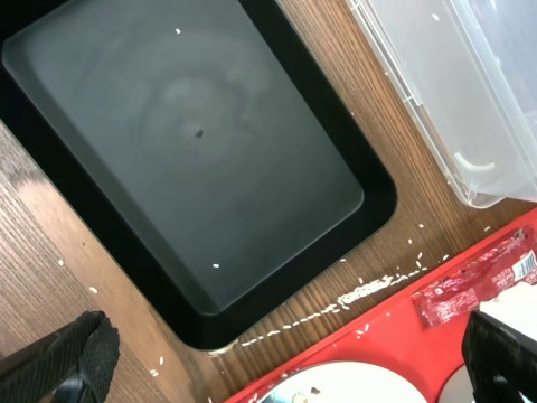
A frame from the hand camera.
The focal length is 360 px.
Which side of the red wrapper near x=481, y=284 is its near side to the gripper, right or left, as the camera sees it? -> left
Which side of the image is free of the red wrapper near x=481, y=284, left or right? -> left
